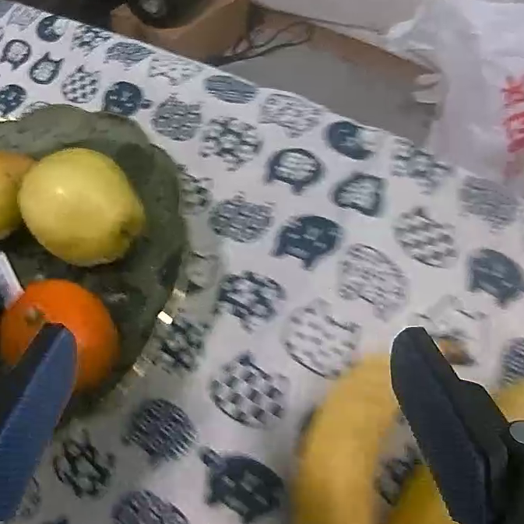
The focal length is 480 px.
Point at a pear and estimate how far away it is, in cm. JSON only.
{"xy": [81, 205], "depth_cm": 27.0}
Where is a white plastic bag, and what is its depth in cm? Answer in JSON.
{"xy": [514, 65], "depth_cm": 54.8}
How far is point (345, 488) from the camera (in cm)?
18.4
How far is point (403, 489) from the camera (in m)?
0.205
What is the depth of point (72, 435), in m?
0.240
